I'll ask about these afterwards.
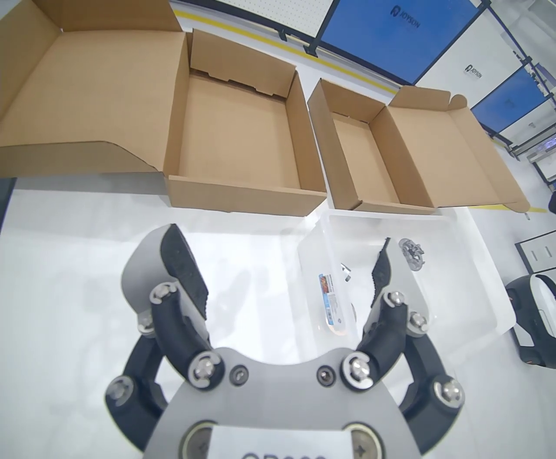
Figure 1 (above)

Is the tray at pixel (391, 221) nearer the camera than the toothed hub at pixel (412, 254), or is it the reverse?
the tray
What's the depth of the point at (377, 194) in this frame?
45.4 cm
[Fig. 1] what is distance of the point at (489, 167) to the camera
47.1 cm
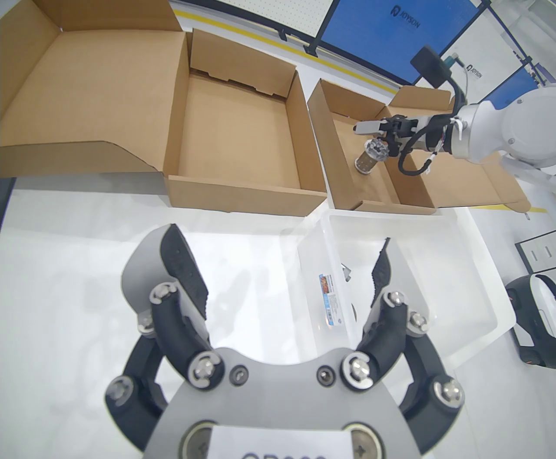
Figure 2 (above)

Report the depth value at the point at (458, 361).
35.8 cm
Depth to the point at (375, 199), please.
44.5 cm
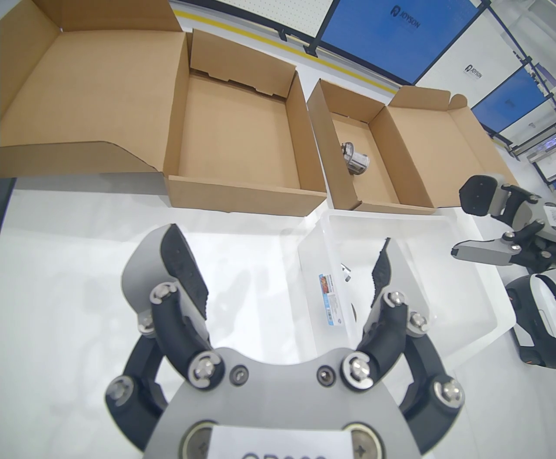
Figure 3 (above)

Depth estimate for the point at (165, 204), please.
28.2 cm
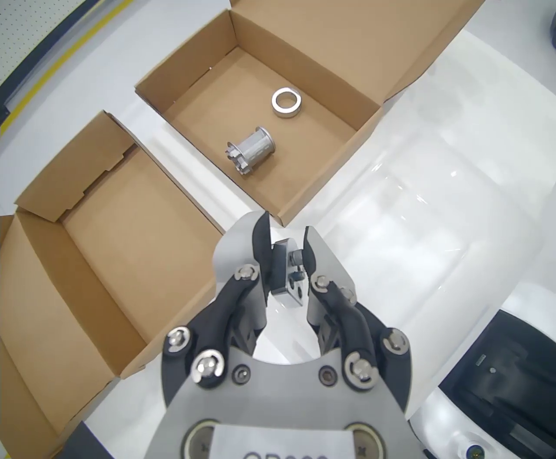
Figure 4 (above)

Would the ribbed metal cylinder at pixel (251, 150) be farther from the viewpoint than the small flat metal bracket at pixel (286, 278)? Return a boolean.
true
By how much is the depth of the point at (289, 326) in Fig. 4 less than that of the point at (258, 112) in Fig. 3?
12.5 cm
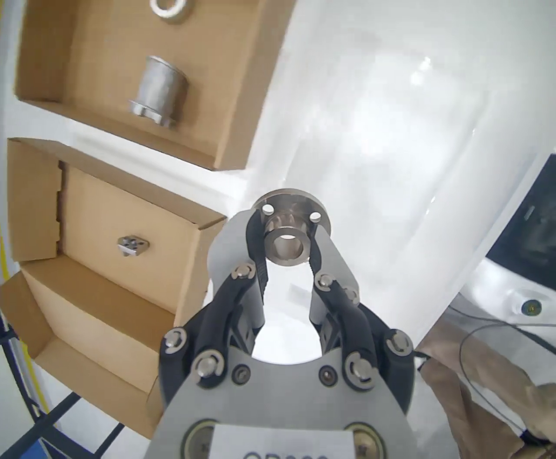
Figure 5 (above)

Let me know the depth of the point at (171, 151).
21.0 cm
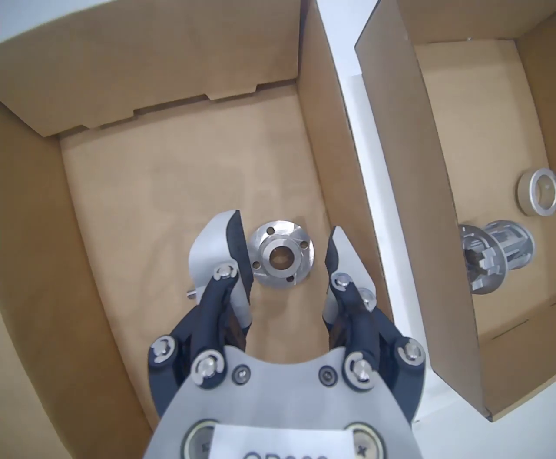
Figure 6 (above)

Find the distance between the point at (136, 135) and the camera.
15.5 cm
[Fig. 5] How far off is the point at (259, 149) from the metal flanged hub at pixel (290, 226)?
15.4 cm
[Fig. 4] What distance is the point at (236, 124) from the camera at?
34.3 cm
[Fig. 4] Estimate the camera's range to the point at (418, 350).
28.1 cm
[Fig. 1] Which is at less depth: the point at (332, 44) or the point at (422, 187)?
the point at (422, 187)
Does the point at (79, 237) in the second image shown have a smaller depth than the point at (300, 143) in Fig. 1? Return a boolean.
true
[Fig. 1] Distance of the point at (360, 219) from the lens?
29.1 cm
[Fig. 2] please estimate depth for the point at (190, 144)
33.2 cm
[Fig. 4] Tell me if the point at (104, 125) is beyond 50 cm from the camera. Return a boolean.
false
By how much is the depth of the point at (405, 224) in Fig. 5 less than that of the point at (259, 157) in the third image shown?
12.9 cm
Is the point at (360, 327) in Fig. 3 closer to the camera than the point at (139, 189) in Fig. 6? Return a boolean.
false
